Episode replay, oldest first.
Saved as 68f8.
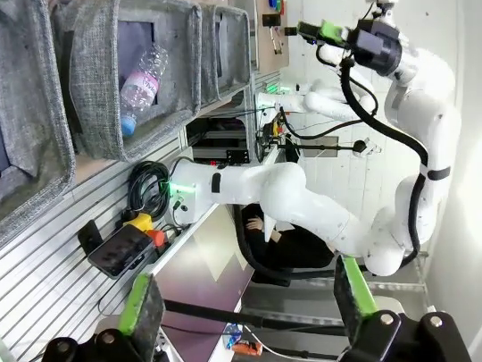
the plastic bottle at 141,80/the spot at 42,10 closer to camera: the spot at 42,10
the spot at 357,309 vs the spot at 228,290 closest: the spot at 357,309
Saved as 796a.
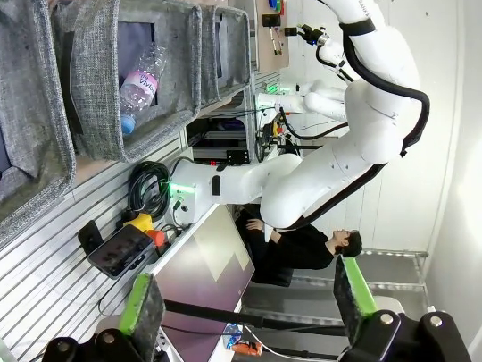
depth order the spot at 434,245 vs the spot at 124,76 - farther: the spot at 434,245
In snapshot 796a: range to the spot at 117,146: 14 inches
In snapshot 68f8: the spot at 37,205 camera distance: 11 inches
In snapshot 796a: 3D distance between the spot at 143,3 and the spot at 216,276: 35 inches
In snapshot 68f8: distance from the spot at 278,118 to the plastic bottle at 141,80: 70 inches
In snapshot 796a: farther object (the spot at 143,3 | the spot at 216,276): the spot at 216,276
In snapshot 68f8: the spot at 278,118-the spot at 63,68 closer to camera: the spot at 63,68
